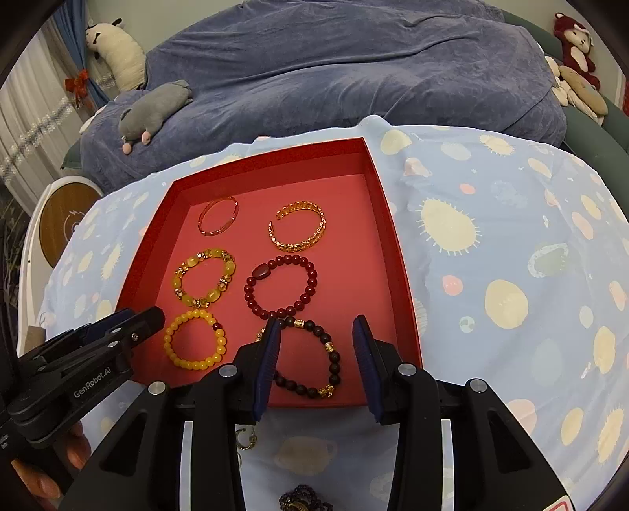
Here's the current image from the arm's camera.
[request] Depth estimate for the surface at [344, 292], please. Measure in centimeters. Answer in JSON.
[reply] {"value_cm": 19.1}
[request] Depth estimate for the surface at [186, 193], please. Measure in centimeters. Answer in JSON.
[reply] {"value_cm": 27.8}
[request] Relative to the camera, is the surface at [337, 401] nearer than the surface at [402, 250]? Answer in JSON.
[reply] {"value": true}
